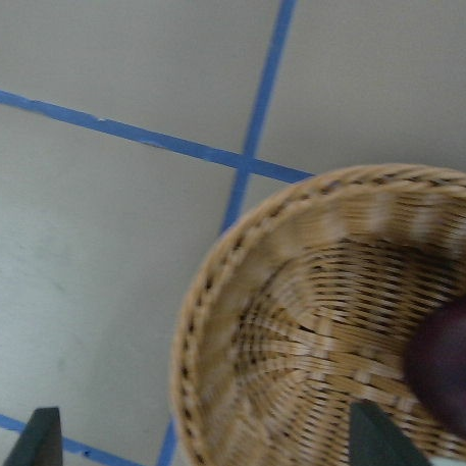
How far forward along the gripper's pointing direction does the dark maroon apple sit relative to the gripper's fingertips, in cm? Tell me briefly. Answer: 11.2 cm ahead.
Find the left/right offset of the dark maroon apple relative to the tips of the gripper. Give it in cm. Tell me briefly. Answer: 15.0 cm to the right, approximately.
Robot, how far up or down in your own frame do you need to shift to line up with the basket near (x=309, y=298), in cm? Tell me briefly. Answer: Jog 0.5 cm up.
